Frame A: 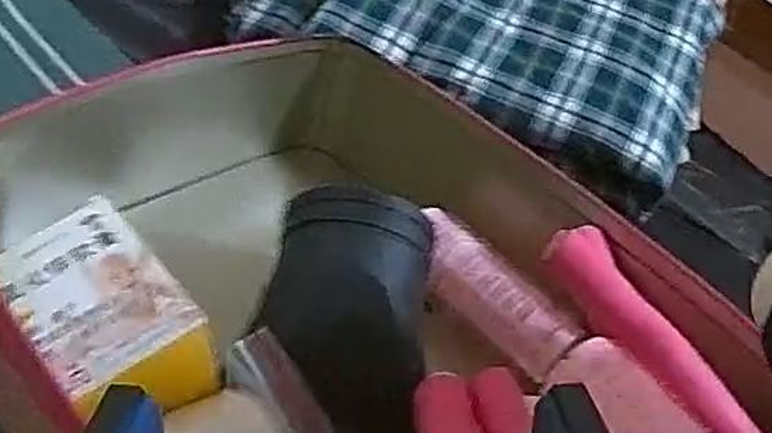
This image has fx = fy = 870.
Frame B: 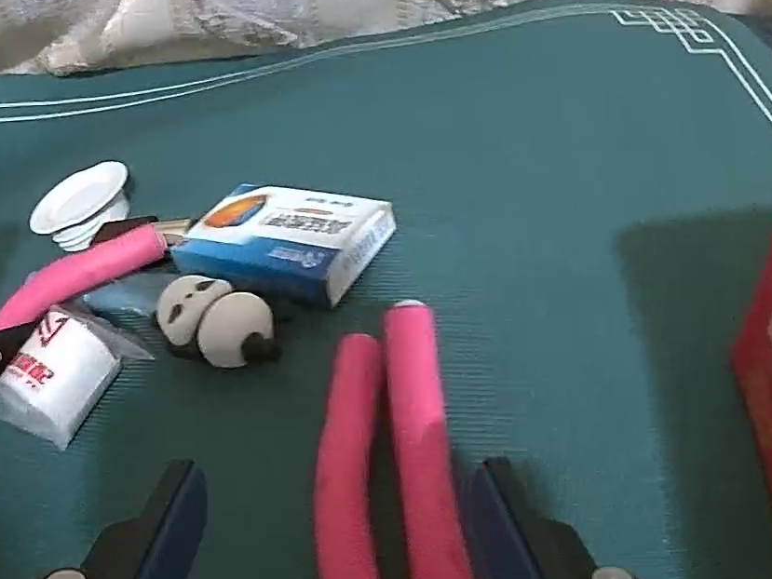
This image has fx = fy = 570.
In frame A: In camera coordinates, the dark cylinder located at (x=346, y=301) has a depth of 244 millimetres.
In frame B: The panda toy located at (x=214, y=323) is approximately 27 millimetres in width.
